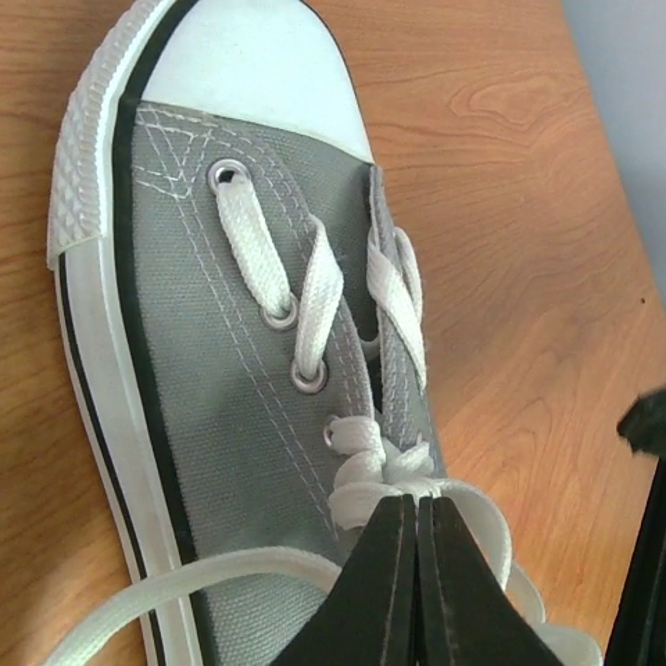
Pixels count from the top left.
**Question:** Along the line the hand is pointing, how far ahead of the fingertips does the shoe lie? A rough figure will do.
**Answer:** Around 5cm

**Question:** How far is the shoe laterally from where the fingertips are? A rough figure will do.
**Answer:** Left 4cm

